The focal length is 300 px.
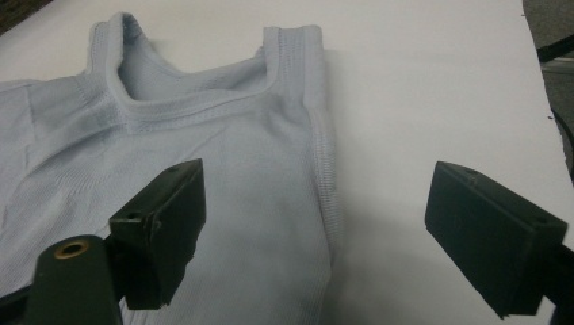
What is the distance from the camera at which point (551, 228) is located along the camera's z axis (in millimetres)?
61

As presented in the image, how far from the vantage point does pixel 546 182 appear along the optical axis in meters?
0.163

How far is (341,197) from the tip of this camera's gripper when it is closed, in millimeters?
67

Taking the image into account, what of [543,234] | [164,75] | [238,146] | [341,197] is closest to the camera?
[543,234]

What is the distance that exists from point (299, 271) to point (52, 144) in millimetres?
205

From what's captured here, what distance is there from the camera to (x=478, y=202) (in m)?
0.074

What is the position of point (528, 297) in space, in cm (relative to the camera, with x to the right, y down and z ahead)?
(5.5, 3.0, 6.6)

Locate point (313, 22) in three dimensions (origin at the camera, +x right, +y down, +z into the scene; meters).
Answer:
(0.026, -0.138, 0.289)

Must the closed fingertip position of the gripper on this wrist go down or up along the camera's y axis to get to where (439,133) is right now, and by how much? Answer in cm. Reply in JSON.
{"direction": "up", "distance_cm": 2.5}

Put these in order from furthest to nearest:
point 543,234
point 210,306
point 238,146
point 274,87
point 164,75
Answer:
point 164,75, point 274,87, point 238,146, point 210,306, point 543,234

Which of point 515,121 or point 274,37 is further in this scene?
point 274,37

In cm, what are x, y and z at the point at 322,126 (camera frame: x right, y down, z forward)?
(2.4, -2.3, 19.5)

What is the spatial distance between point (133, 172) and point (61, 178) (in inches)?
2.10

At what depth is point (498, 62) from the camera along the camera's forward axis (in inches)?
8.78

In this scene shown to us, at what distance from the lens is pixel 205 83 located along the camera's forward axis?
0.818 ft

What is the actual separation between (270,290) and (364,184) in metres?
0.080

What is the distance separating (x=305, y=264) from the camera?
0.503 feet

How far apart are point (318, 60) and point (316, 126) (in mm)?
65

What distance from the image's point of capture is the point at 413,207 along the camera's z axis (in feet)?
0.538

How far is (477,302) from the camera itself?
13.3 centimetres

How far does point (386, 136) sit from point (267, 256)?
0.358 ft

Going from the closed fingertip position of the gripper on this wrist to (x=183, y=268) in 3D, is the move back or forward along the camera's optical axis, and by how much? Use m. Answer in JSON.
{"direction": "back", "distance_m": 0.032}

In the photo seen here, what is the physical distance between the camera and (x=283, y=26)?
0.292 metres

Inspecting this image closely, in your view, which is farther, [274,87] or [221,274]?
[274,87]

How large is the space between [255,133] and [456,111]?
14.0 centimetres

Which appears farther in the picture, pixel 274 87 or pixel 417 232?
pixel 274 87

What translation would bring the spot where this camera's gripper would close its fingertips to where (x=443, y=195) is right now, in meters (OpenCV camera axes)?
(0.038, 0.003, -0.025)
